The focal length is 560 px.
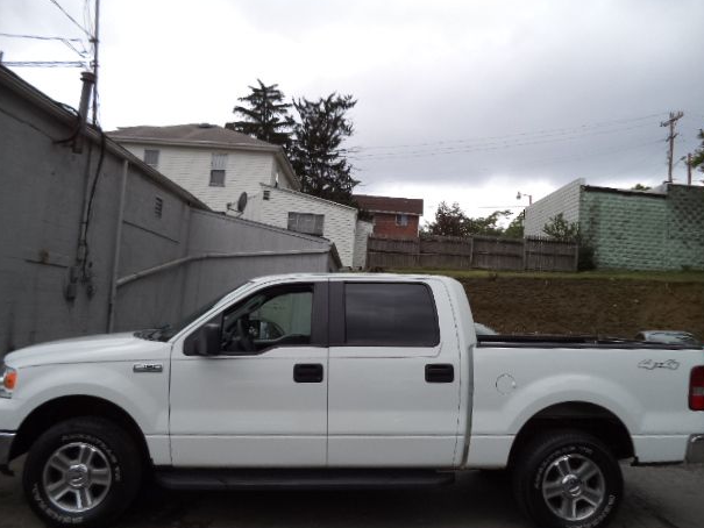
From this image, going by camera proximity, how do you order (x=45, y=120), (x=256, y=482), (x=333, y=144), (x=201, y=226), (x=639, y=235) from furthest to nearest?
(x=333, y=144)
(x=639, y=235)
(x=201, y=226)
(x=45, y=120)
(x=256, y=482)

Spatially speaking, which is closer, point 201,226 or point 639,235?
point 201,226

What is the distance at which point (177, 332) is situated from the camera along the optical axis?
13.5 feet

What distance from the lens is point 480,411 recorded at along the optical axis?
13.1 ft

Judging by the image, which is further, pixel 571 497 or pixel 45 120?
pixel 45 120

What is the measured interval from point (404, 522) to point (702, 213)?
2362 centimetres

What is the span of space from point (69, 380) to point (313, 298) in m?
1.81

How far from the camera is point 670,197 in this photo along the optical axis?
22921 mm

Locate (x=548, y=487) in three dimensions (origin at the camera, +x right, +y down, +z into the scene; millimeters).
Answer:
(1408, 1604, 3988)

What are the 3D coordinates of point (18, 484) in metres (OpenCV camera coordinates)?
(-2.87, 1.90, 4.76)

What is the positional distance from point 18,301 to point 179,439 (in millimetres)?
5653

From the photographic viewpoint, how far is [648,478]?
5.69m

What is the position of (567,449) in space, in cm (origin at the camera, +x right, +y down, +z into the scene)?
(155, 134, 401)

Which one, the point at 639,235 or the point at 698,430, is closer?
the point at 698,430

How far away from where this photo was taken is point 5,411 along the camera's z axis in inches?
153

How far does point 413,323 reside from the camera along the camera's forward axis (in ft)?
13.8

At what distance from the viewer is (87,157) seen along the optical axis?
32.2 feet

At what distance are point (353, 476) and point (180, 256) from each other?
1169cm

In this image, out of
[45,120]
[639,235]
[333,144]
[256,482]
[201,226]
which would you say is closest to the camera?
[256,482]

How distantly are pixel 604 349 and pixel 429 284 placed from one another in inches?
53.1

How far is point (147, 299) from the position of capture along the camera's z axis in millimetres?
12650

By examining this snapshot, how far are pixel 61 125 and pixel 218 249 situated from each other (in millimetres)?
6721

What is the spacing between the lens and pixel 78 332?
9.79m
